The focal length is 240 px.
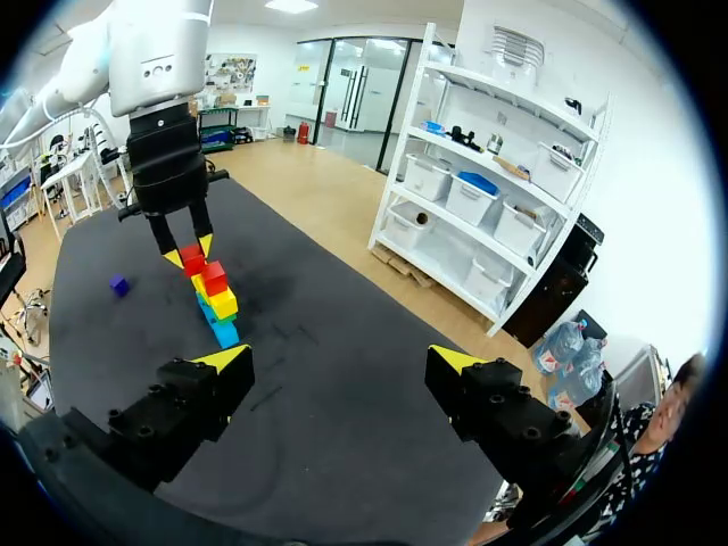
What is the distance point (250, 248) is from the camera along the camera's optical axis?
49.9cm

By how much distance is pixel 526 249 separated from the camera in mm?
1079

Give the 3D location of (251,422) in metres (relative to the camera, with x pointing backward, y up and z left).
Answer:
(-0.242, -0.203, 0.124)

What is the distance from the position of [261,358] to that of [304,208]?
1.952 meters

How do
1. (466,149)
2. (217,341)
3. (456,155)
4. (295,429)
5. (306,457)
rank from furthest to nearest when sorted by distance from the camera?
(456,155) > (466,149) > (217,341) > (295,429) > (306,457)

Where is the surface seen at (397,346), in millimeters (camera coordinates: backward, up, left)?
(-384, -138, -83)

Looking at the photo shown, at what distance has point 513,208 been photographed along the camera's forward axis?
1.059 metres

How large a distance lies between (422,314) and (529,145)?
4.499 ft

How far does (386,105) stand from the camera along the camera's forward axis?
2868mm

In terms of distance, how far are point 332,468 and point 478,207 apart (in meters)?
1.358

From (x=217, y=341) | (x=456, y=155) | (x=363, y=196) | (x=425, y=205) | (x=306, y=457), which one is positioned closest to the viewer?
(x=306, y=457)

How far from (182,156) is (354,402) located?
36.7 cm

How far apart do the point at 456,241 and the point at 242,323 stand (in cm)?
182.0

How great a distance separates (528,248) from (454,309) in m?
0.647

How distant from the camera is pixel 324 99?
3.390 metres

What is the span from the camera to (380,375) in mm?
336

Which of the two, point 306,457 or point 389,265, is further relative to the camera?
point 389,265

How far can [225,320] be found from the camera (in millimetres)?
297

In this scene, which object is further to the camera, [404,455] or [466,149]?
[466,149]

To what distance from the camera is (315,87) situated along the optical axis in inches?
130.24

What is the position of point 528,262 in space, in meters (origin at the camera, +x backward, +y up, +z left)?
(-1.103, 0.015, -1.035)

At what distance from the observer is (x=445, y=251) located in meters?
1.717

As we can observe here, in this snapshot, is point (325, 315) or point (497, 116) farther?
point (497, 116)
